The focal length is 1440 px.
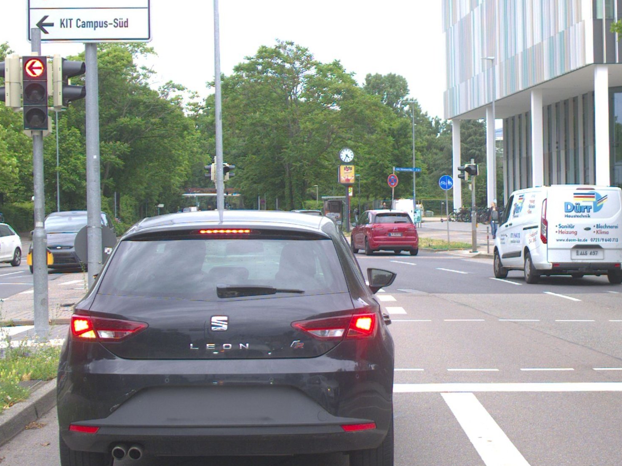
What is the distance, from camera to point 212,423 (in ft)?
22.0

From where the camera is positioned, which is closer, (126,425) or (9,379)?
(126,425)

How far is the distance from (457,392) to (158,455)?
192 inches

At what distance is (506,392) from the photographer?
11.3 metres

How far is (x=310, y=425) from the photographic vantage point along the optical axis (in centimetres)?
704

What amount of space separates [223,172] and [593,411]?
40303 millimetres

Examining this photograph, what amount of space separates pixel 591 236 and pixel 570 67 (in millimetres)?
49544

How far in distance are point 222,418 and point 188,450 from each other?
0.23 m

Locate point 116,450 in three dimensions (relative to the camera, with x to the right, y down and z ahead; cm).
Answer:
(-93, 103, 691)

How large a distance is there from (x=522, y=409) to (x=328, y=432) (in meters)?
4.05

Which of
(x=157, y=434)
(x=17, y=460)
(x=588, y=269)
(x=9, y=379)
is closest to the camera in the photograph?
(x=157, y=434)

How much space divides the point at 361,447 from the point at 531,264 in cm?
2349

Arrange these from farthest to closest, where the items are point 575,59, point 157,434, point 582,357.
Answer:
point 575,59, point 582,357, point 157,434

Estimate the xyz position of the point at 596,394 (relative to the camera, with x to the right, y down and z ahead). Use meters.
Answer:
(2.24, 1.26, 11.30)

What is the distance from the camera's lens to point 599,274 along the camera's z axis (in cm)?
2832

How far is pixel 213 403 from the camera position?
6883 mm

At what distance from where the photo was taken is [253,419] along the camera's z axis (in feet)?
22.4

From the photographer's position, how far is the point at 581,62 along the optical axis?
73553mm

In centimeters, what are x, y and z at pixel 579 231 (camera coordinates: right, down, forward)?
(518, -2, 2781)

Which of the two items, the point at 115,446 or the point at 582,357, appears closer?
the point at 115,446

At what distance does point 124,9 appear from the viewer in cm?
2015

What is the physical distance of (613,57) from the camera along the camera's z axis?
70.0 meters

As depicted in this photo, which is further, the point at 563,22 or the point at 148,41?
the point at 563,22
